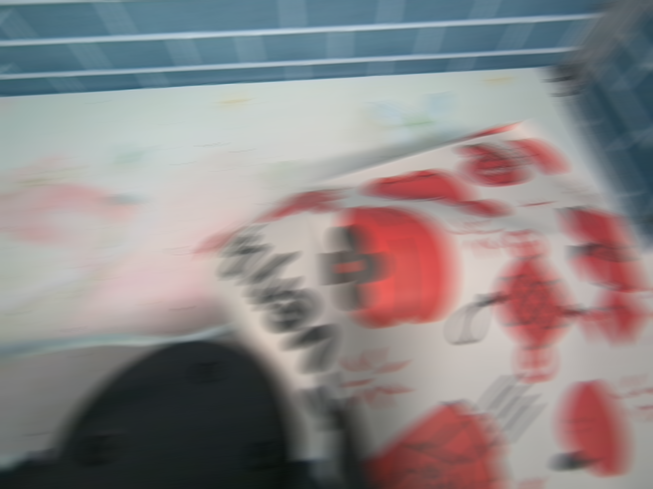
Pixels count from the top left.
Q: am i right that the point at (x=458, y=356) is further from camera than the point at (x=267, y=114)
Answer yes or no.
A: no
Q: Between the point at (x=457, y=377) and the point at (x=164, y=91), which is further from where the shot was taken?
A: the point at (x=164, y=91)
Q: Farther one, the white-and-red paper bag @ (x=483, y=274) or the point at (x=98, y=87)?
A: the point at (x=98, y=87)
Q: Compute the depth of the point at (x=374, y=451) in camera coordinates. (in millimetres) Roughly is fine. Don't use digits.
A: one hundred millimetres
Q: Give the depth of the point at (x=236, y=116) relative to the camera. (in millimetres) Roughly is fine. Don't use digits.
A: three hundred seventy-four millimetres
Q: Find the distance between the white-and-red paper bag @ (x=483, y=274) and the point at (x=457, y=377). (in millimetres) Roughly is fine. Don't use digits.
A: forty-six millimetres
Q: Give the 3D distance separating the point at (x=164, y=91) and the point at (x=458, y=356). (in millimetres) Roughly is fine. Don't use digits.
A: four hundred sixty-three millimetres
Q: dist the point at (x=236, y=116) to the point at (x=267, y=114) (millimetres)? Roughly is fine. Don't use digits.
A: forty-one millimetres
